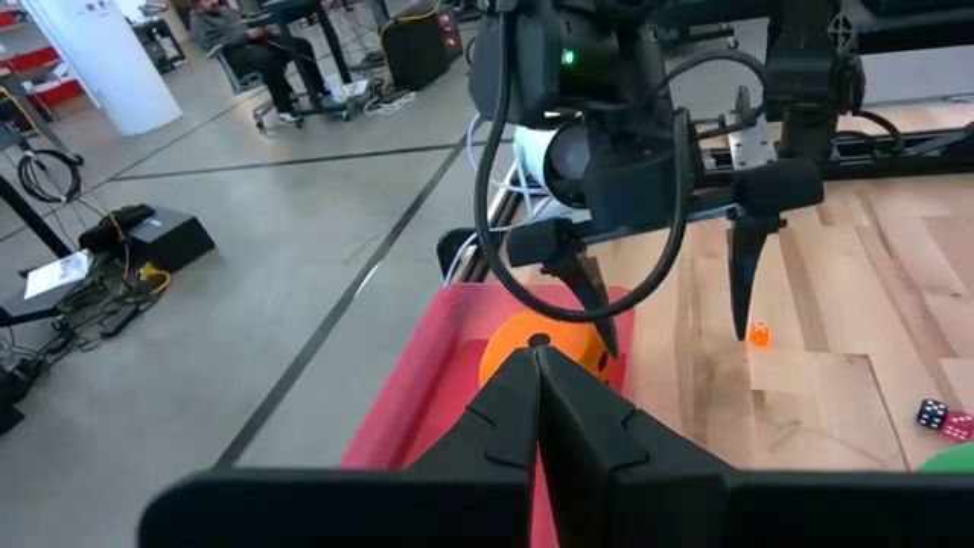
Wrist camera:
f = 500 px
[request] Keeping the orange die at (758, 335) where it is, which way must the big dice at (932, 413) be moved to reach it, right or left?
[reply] left
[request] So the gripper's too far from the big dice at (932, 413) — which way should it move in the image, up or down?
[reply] down
